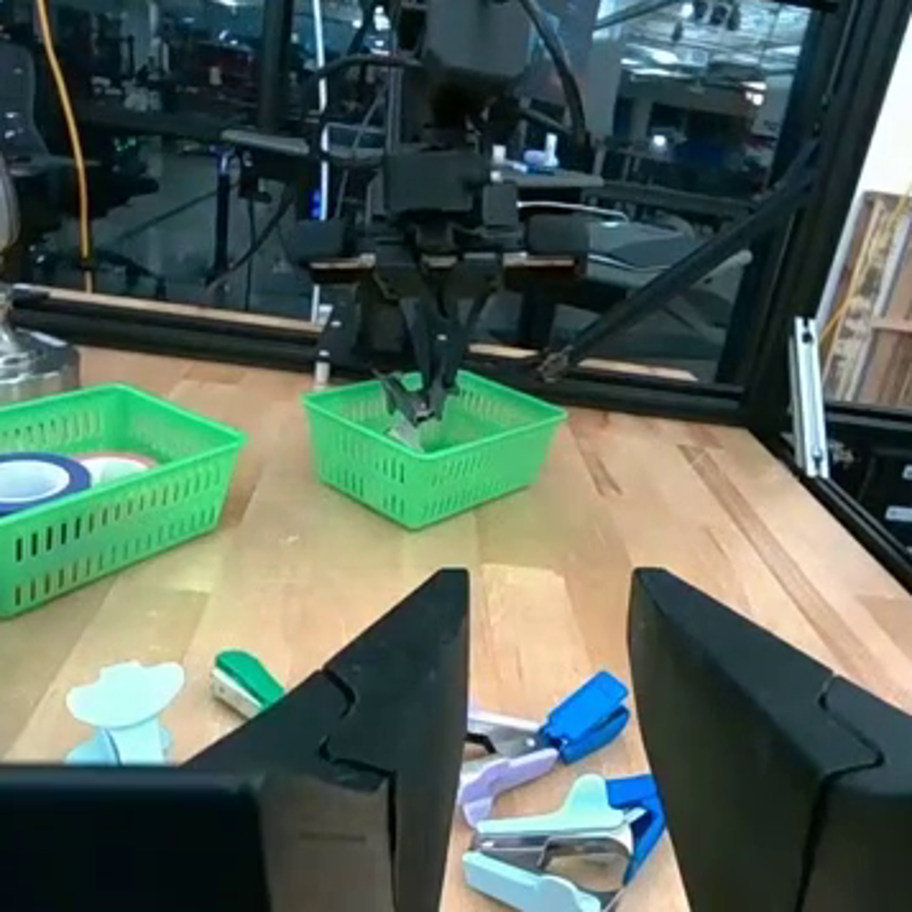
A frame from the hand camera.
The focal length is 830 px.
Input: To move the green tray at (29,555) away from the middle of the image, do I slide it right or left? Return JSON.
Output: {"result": "left"}
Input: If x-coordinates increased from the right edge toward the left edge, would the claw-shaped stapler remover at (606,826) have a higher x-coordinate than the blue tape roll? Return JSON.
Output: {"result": "no"}
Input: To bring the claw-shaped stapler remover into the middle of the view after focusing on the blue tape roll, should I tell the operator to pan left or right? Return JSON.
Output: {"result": "right"}
